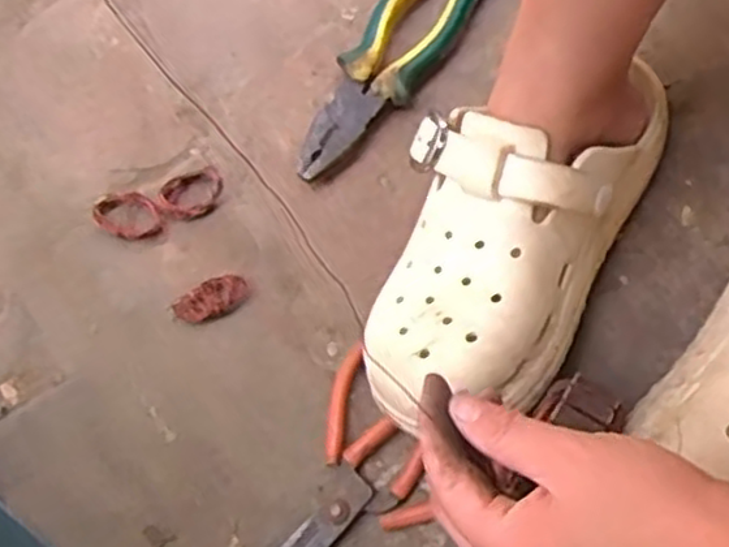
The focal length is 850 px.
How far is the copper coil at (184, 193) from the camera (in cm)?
52.3
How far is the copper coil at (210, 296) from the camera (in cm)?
50.8
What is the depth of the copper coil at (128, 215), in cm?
52.3
